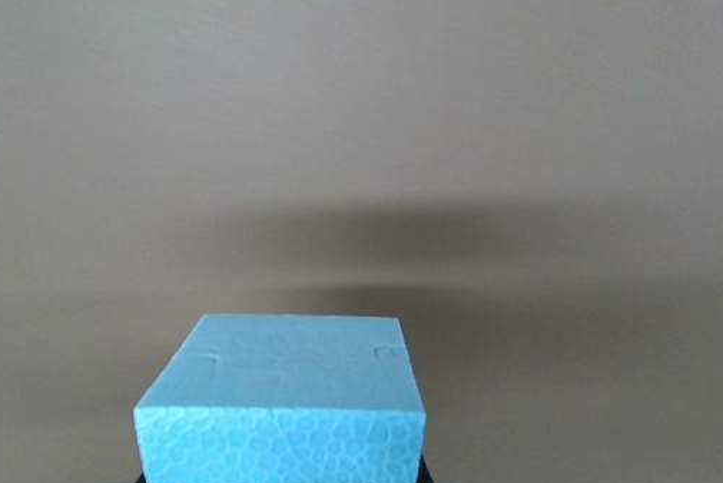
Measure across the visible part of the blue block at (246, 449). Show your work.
Real size ≈ 6.2 cm
Edge pixels: (141, 449), (421, 449)
Size in the image = 421 - 141 = 280 px
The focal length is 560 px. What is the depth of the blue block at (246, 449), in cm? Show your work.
Depth = focal length · real size / size in the image = 560 · 6.2 / 280 = 12.4 cm
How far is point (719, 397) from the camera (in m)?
0.303
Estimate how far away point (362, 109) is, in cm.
27.0
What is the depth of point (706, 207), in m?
0.279
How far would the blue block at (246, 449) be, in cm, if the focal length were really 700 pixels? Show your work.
Depth = focal length · real size / size in the image = 700 · 6.2 / 280 = 15.5 cm
